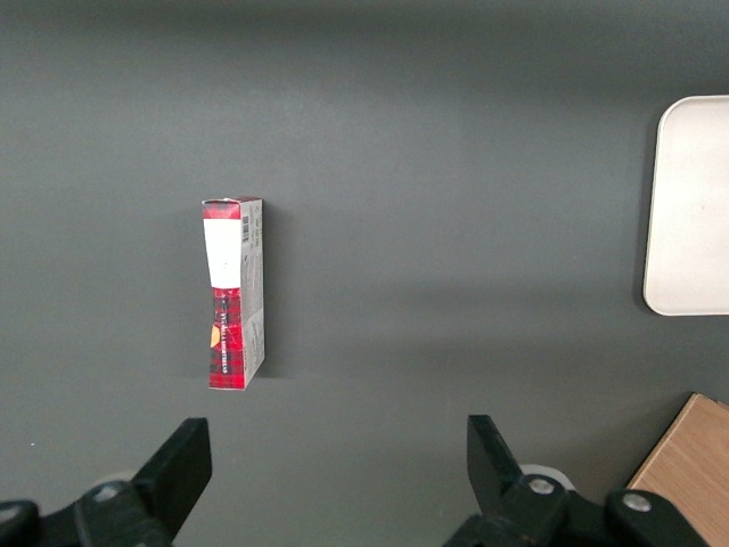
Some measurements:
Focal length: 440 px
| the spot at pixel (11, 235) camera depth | 526 millimetres |
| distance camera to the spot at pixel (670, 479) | 546 millimetres |
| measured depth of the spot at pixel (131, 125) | 506 millimetres |
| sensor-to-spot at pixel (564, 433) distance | 582 millimetres |
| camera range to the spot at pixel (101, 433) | 574 millimetres |
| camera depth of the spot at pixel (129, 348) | 554 millimetres |
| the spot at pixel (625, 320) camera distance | 555 millimetres |
